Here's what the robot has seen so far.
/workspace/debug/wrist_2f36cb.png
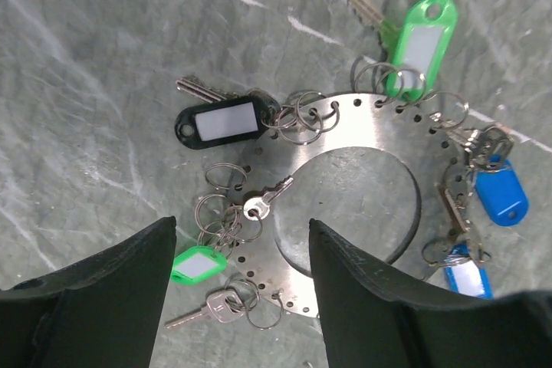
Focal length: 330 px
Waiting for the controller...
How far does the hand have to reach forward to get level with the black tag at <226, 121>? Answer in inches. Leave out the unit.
2.0
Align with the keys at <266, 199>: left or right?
right
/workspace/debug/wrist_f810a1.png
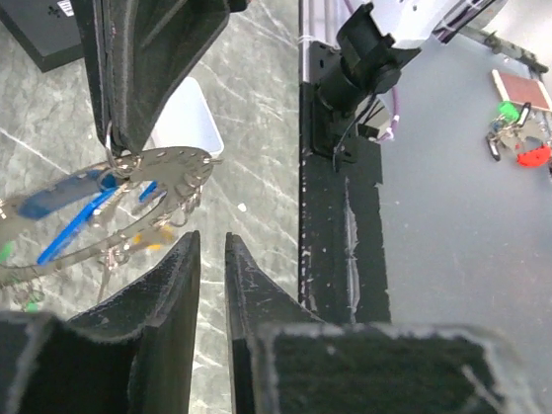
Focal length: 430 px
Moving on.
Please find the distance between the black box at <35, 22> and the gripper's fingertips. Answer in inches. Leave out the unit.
16.4
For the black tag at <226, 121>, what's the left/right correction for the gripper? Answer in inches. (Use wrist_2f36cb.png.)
0.4 to the left
